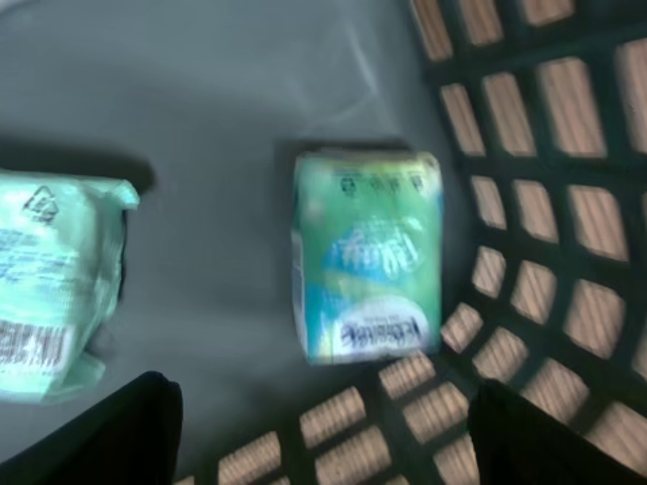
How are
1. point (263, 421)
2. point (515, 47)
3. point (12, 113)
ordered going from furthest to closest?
point (263, 421)
point (12, 113)
point (515, 47)

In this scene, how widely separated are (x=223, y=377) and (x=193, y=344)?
1.9 cm

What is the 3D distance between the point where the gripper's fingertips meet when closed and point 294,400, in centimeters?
9.4

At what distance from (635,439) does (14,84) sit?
0.21m

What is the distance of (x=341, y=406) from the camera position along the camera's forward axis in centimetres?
17.0

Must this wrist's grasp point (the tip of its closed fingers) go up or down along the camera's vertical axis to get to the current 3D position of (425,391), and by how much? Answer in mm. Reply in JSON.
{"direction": "down", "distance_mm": 21}

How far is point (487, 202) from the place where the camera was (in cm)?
16.0

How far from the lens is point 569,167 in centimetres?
12.0

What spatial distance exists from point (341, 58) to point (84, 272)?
0.12 meters

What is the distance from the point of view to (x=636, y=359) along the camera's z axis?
0.12m

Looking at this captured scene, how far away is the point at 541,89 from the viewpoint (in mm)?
116

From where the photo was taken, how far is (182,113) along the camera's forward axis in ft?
0.51

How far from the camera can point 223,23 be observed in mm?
151

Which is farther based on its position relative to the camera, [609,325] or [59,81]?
[59,81]

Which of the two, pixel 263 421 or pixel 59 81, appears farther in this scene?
pixel 263 421

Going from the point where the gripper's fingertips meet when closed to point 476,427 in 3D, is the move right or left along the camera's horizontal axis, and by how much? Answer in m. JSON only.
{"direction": "right", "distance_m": 0.034}

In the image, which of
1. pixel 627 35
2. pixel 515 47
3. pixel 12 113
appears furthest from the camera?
pixel 12 113

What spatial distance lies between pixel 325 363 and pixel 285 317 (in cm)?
2.7

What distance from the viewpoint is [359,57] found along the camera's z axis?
0.16 metres

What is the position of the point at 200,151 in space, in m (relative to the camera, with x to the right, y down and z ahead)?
(-0.045, -0.033, 0.160)

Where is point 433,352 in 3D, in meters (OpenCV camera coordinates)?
(0.043, 0.044, 0.173)

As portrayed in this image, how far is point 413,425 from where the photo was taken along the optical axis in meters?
0.15

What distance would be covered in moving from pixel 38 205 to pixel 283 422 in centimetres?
11.8

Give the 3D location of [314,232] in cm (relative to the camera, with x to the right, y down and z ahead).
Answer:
(-0.3, -0.3, 15.2)

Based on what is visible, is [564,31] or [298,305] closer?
[564,31]

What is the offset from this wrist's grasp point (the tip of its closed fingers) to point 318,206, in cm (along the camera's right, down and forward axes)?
(-0.1, -4.6, 5.5)

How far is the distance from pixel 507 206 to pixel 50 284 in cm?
15.5
